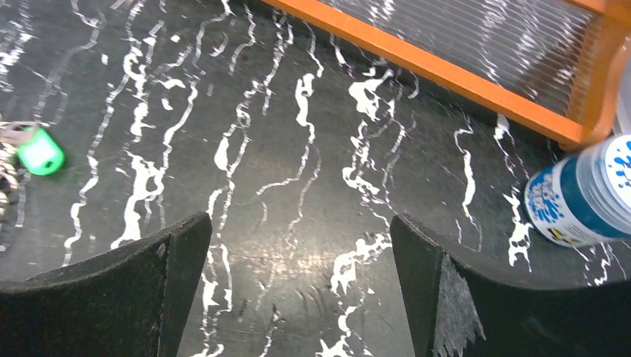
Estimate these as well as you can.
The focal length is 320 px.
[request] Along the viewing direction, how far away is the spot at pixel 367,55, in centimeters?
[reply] Approximately 29.7 centimeters.
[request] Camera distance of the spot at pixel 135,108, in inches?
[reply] 9.9 inches from the camera.
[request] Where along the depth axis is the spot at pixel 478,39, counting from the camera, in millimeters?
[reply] It's 308 millimeters away.
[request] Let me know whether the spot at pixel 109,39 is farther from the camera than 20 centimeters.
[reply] Yes
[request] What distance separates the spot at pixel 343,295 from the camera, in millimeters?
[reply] The spot at pixel 343,295 sits about 220 millimeters away.
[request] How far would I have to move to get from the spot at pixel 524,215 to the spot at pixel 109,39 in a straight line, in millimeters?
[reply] Just about 374 millimeters.
